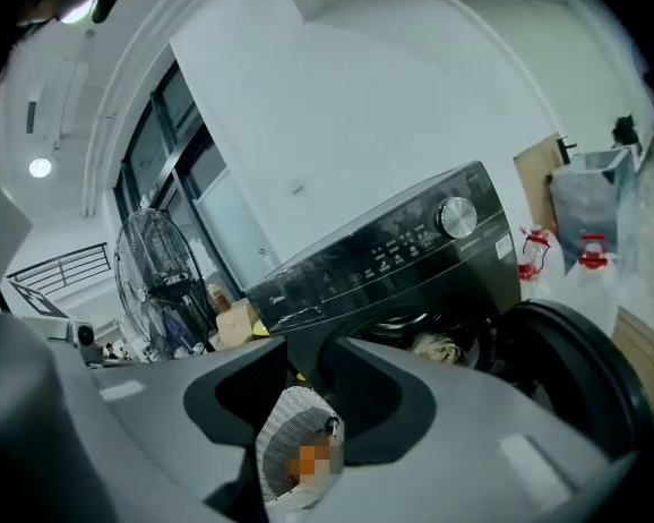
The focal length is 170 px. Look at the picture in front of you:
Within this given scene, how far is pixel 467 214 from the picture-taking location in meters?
0.219

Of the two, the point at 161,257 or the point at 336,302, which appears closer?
the point at 336,302

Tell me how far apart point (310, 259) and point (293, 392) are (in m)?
0.607

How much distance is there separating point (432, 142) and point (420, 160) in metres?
0.135

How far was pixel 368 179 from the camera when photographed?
2.979 feet

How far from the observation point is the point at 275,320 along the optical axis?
15.74 inches

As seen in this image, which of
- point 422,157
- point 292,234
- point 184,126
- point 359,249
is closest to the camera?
point 359,249

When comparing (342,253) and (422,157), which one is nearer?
(342,253)

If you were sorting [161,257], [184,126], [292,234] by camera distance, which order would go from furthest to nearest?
[161,257]
[184,126]
[292,234]

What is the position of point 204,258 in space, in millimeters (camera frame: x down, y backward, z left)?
(-26, -1783, 1491)

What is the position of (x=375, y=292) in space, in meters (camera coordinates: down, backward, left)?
(0.055, -0.298, -0.085)

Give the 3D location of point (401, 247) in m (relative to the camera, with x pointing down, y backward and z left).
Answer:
(-0.022, -0.269, -0.121)

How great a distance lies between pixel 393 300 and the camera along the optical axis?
0.296 m

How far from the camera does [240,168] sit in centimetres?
104.1

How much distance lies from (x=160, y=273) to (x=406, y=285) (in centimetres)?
100.2

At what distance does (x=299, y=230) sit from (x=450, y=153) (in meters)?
1.027

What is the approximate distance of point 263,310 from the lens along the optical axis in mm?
405

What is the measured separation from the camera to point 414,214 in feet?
0.830

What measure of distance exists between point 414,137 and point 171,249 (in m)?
2.990

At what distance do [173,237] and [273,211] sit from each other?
189.9cm

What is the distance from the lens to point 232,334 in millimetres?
1265

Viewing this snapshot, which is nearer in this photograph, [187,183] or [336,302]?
[336,302]

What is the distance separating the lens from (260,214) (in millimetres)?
1121
